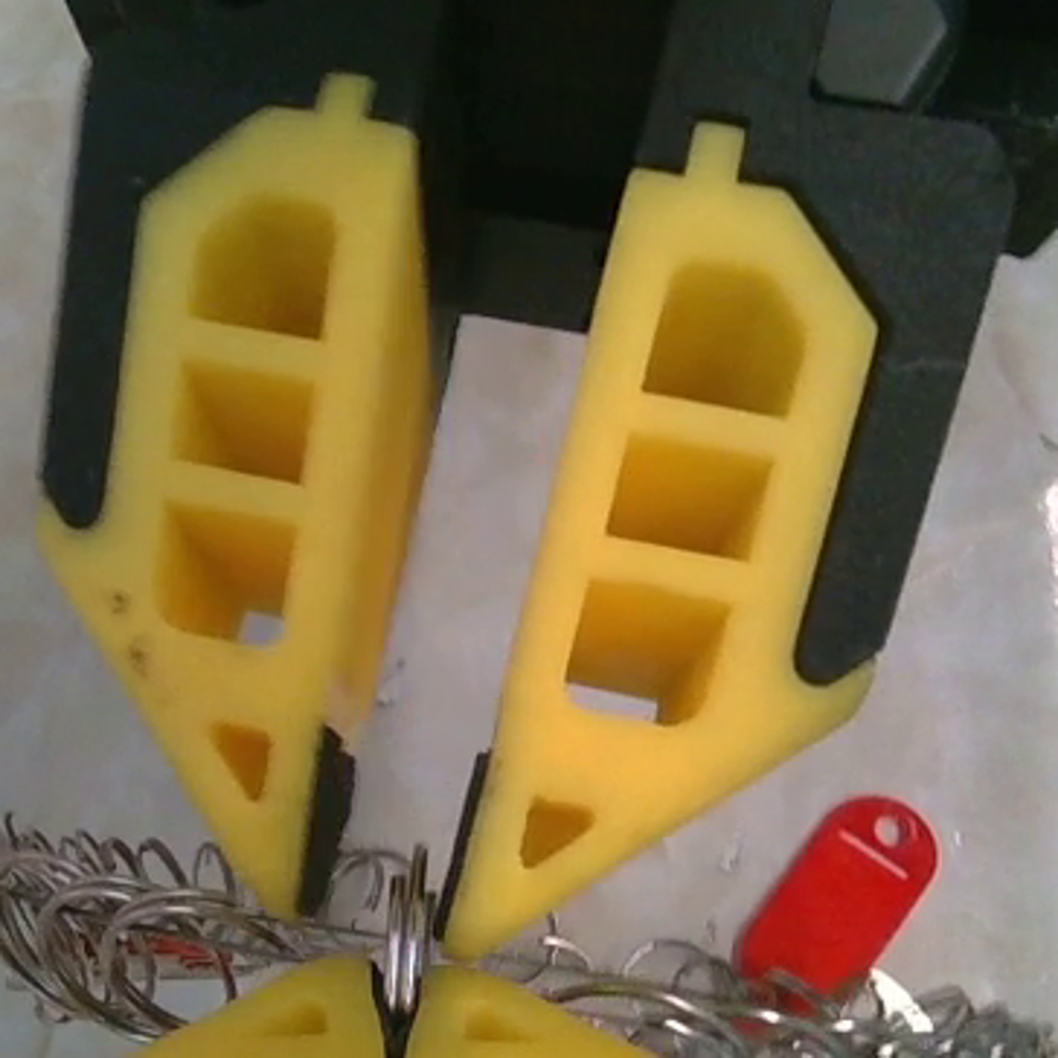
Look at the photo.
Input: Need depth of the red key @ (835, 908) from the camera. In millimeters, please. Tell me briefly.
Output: The distance from the camera to the red key @ (835, 908) is 221 millimeters.
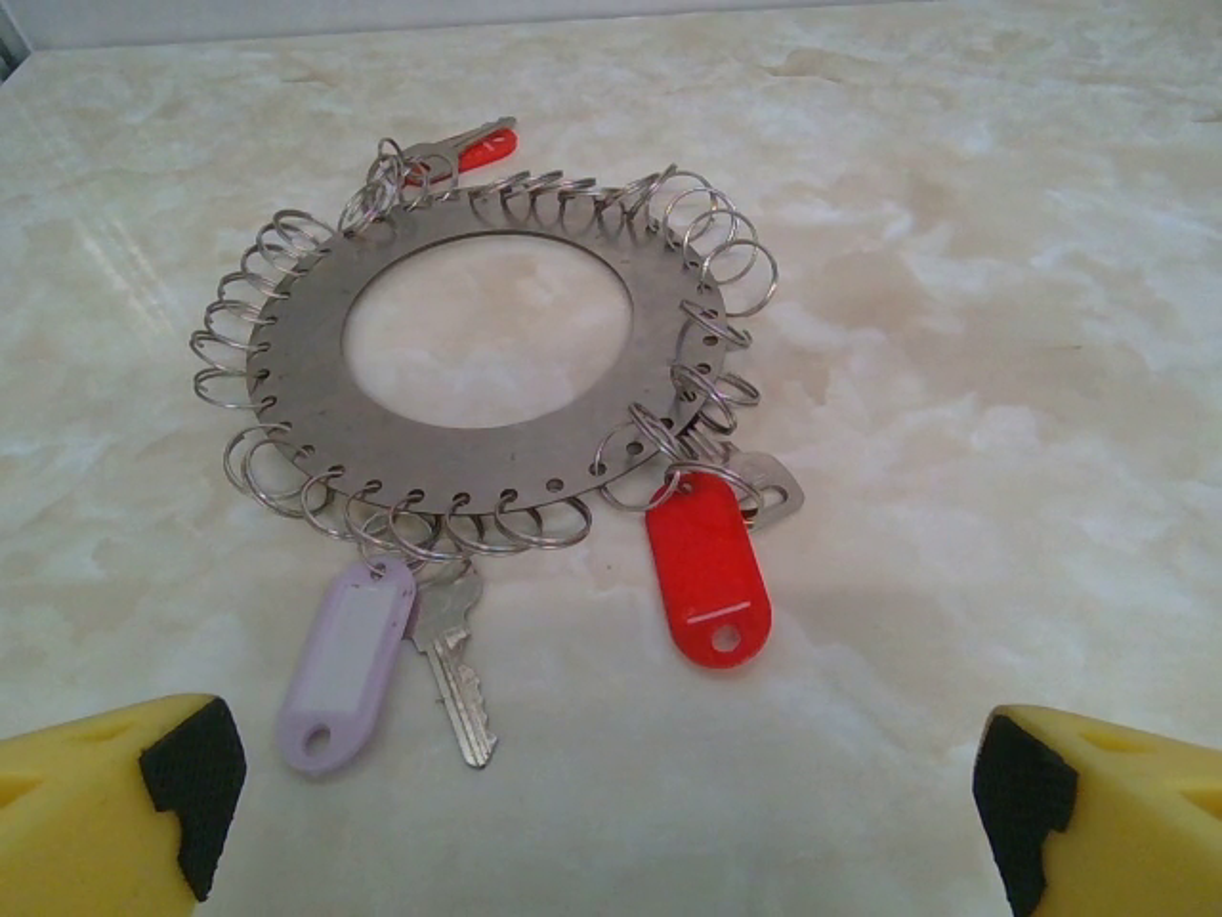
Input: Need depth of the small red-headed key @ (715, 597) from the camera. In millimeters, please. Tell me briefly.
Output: The distance from the camera to the small red-headed key @ (715, 597) is 163 millimeters.
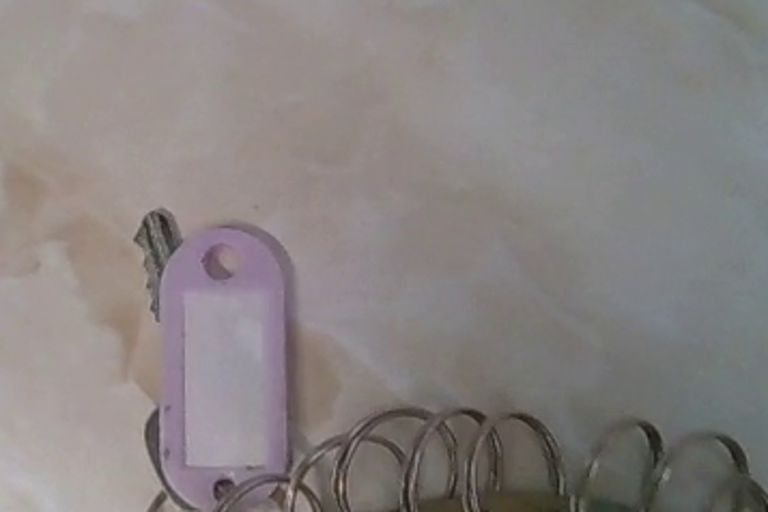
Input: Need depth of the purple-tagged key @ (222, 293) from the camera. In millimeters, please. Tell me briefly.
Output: The distance from the camera to the purple-tagged key @ (222, 293) is 149 millimeters.
